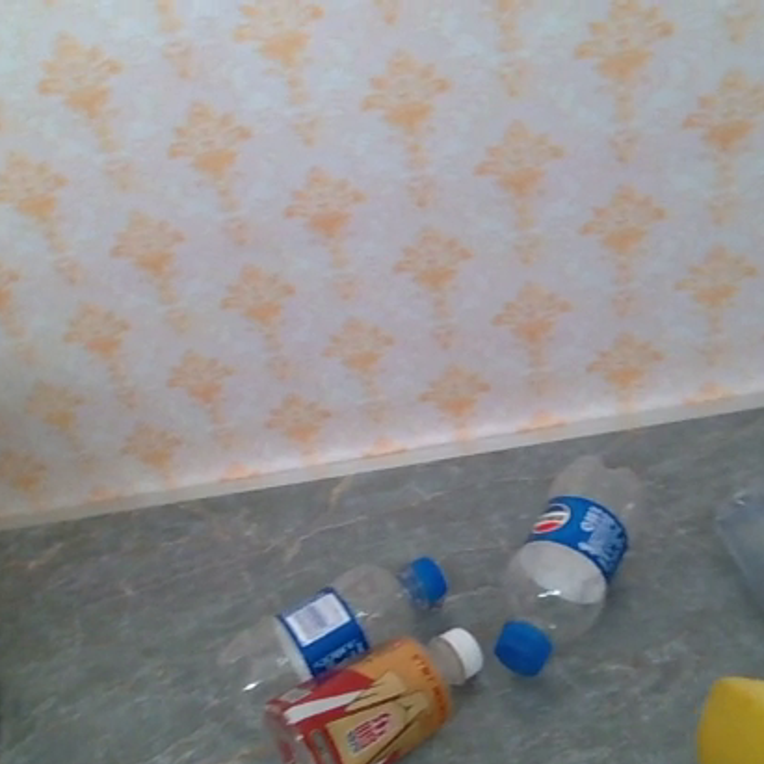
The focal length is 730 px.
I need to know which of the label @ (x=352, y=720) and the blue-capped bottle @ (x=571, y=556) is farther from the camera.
blue-capped bottle
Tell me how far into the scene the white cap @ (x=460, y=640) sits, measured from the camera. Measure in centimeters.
44.2
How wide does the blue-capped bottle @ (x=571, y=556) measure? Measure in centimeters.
5.5
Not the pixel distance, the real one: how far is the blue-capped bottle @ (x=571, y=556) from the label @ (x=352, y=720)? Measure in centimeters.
16.7
